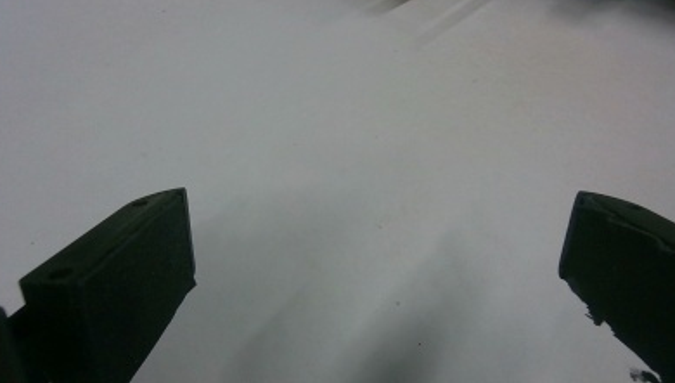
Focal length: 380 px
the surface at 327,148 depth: 17.5 cm
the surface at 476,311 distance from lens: 13.7 cm
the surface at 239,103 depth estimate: 18.5 cm
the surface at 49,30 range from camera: 20.2 cm
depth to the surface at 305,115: 18.6 cm
